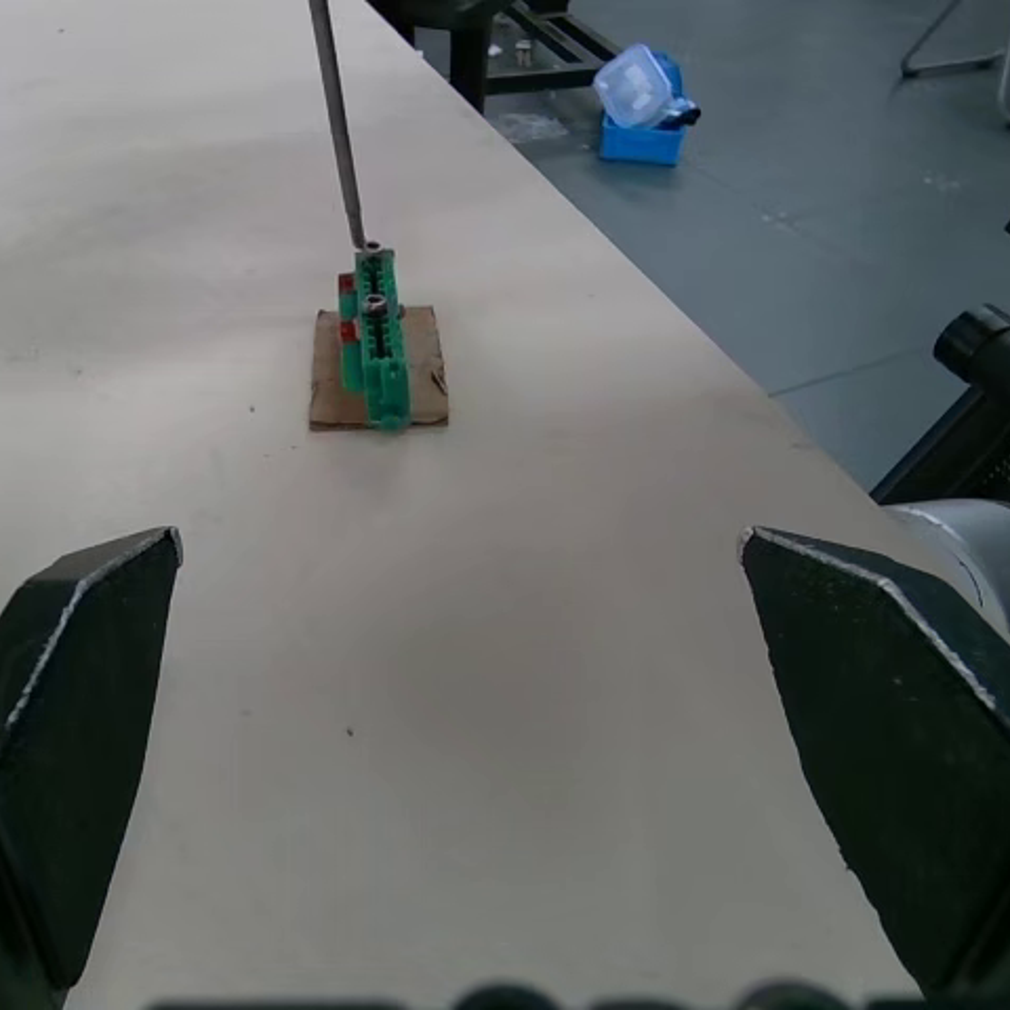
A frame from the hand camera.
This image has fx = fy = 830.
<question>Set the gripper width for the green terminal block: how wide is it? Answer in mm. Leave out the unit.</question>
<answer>13</answer>
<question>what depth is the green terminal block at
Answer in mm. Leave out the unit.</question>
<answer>171</answer>
